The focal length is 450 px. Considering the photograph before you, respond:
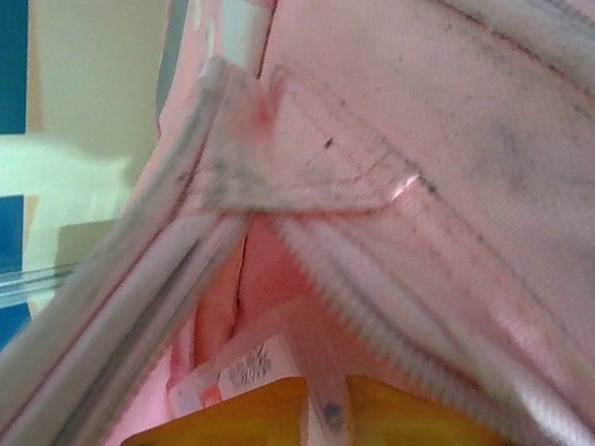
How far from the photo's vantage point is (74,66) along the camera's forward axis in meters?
0.417

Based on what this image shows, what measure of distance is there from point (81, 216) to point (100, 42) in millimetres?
330

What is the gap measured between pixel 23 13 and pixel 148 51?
0.333 feet

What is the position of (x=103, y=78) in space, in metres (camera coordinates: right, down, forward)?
(-0.184, -0.137, 0.443)

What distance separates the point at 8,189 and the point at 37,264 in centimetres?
25.1

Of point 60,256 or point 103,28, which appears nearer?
point 103,28

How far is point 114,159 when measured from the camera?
1.868ft

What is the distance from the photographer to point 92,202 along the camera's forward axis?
25.29 inches

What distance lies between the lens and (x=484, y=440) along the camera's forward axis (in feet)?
0.208

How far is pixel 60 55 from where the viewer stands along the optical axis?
402 millimetres

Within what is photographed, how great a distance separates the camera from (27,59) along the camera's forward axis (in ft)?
1.295

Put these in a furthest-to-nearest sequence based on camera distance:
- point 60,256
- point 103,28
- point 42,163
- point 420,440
point 60,256
point 42,163
point 103,28
point 420,440

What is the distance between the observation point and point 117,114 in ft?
1.626

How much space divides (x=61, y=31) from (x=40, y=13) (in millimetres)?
22

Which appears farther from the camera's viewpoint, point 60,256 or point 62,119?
point 60,256

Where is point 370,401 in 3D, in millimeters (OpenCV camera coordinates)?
(13, 31, 77)

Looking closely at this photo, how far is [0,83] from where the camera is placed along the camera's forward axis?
1.338 ft

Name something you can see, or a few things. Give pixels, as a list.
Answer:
- thin pale packet [242, 368]
